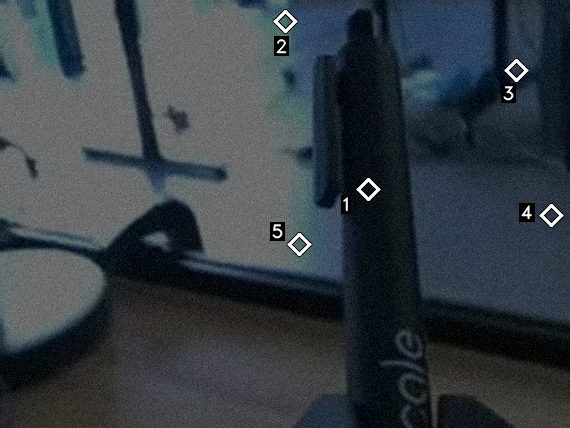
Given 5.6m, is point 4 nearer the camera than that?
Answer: yes
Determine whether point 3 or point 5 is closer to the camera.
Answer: Point 5 is closer.
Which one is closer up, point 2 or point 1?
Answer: Point 1 is nearer the lens.
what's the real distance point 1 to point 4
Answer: Somewhere around 2.88m.
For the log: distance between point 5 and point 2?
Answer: About 2.86m.
